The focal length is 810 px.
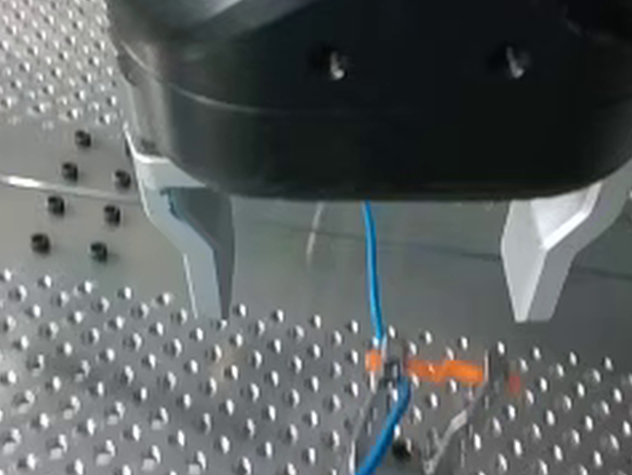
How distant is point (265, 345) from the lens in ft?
1.34

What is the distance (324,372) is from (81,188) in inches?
7.11

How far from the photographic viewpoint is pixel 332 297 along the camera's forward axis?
0.44m

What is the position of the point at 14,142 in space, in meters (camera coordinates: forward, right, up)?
(0.484, -0.180, 0.056)

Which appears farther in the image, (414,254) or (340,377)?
(414,254)

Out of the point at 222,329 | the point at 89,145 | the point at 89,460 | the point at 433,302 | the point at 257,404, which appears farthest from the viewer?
the point at 89,145

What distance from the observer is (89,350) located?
387 mm

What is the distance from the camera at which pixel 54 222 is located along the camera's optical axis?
444 millimetres

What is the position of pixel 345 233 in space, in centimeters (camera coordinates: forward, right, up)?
(47.9, 1.7, 0.2)

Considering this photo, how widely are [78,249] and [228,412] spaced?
0.412 feet

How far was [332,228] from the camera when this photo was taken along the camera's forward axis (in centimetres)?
47.9

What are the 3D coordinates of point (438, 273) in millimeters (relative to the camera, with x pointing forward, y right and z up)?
(468, 71, -21)

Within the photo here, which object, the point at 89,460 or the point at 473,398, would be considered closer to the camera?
the point at 89,460

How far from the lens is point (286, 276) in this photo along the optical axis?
44.6 centimetres

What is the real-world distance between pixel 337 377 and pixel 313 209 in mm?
123

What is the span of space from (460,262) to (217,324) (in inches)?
6.00

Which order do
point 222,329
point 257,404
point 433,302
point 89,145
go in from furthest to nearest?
point 89,145, point 433,302, point 222,329, point 257,404

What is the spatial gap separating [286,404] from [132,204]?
154 mm

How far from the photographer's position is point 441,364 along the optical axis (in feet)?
1.36

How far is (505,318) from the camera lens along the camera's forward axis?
45.2 cm

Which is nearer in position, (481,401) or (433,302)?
(481,401)

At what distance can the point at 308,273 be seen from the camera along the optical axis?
1.476 feet

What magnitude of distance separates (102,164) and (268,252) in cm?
11.7
